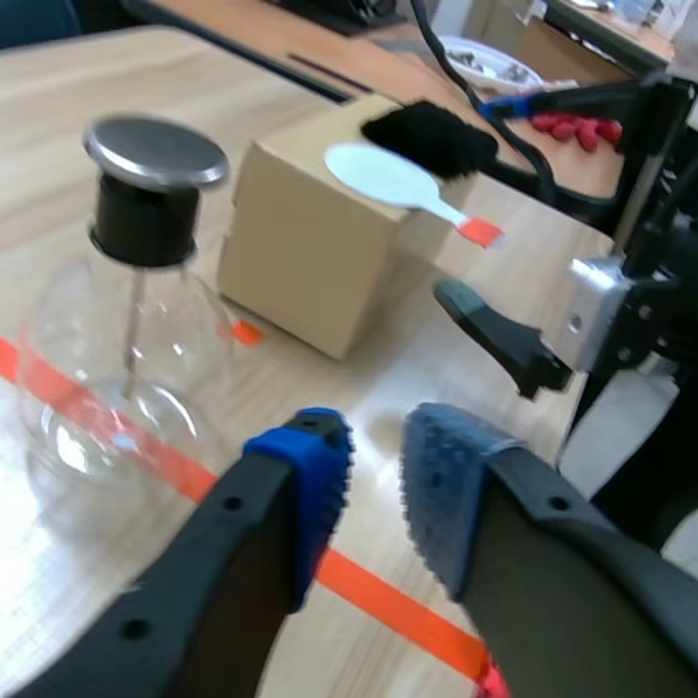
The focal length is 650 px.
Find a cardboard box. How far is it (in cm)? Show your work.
Position in the image: (311, 254)
Edge pixels: (251, 146), (390, 272)
Size in pixels = sqrt((390 - 251)^2 + (272 - 146)^2) = 188 px
Physical size: about 10.5 cm
Depth = focal length * physical size / size in pixels = 650 * 10.5 / 188 = 36.3 cm
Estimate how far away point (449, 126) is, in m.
0.428
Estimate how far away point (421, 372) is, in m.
0.428
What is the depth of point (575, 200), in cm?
71.4
